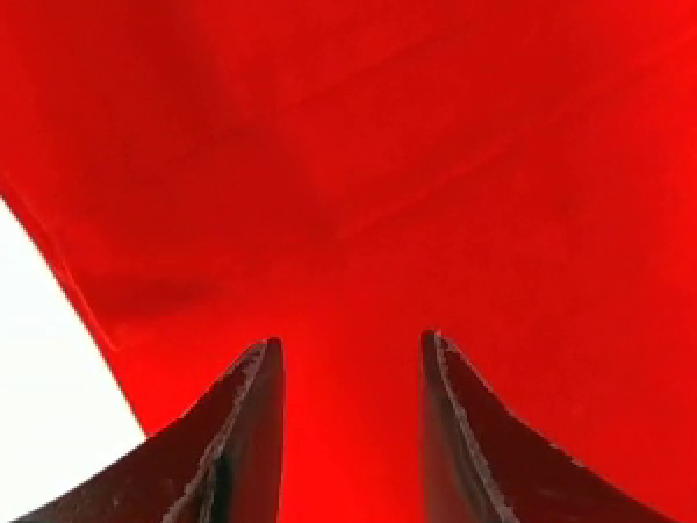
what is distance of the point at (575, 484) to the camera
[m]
Roughly 0.089 m.
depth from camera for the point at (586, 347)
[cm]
Roughly 20.0 cm.
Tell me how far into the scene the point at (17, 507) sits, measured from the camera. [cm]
Roughly 20.6 cm.
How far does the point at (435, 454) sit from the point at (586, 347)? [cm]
Roughly 9.3 cm.
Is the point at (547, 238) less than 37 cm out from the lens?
Yes.
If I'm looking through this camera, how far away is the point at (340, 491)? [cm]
Roughly 21.0 cm.
